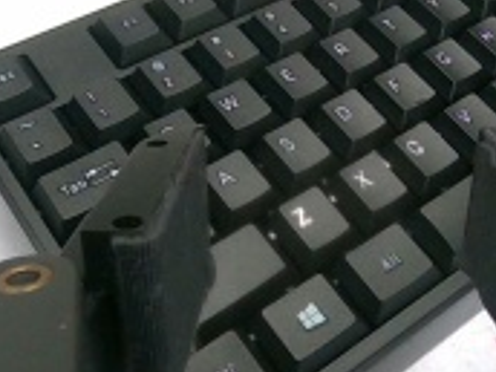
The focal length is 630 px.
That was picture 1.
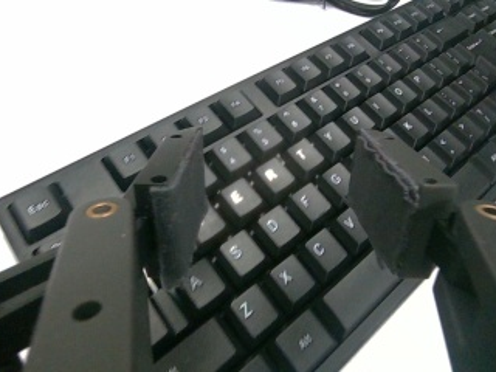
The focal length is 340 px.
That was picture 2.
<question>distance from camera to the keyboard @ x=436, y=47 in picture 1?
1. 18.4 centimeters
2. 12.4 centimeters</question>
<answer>1. 18.4 centimeters</answer>
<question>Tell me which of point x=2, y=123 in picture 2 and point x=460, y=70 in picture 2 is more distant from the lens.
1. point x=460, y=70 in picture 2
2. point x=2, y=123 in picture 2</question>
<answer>1. point x=460, y=70 in picture 2</answer>
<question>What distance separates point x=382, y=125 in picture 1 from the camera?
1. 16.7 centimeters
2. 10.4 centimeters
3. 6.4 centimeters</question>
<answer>1. 16.7 centimeters</answer>
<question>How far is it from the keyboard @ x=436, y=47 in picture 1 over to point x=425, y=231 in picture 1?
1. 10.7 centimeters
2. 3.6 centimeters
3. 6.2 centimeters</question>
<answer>3. 6.2 centimeters</answer>
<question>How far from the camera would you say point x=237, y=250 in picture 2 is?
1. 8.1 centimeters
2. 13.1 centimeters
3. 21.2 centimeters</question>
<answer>2. 13.1 centimeters</answer>
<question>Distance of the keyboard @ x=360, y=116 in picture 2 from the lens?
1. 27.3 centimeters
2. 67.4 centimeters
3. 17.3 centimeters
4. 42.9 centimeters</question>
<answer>3. 17.3 centimeters</answer>
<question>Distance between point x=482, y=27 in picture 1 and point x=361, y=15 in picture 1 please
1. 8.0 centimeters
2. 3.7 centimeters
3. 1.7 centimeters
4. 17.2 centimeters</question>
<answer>2. 3.7 centimeters</answer>
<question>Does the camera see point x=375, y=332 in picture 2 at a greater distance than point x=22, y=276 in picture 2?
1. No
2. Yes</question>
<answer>2. Yes</answer>
